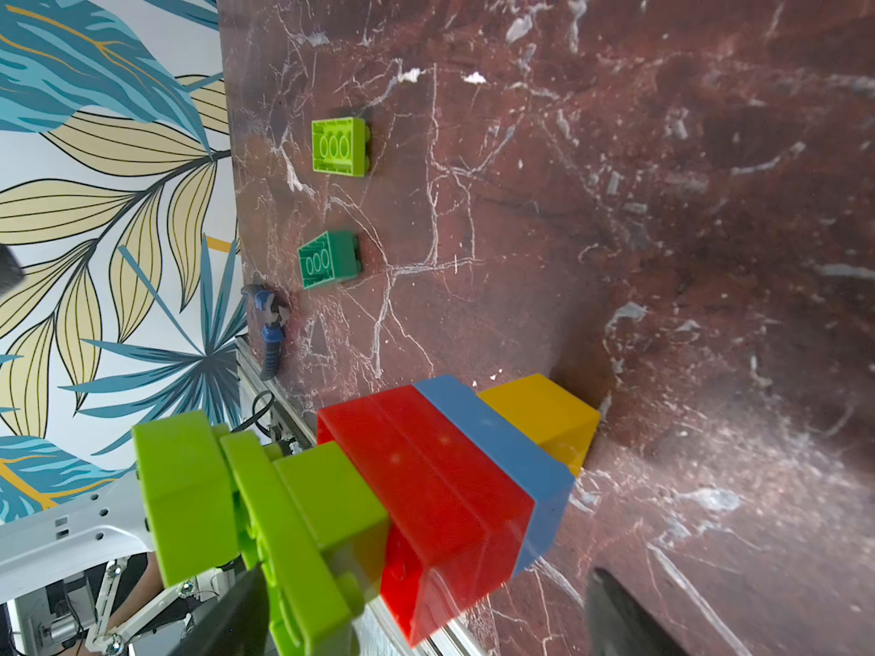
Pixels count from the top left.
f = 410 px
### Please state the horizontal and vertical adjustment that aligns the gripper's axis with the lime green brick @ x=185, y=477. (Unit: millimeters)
In its own frame, the gripper should go toward the lime green brick @ x=185, y=477 by 63 mm to the left and 14 mm up.

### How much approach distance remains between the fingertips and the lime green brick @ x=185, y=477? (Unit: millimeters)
Along where the gripper points, the separation between its tips and the lime green brick @ x=185, y=477 is 19 mm.

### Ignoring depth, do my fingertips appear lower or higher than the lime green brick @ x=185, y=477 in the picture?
In the picture, the fingertips appear lower than the lime green brick @ x=185, y=477.

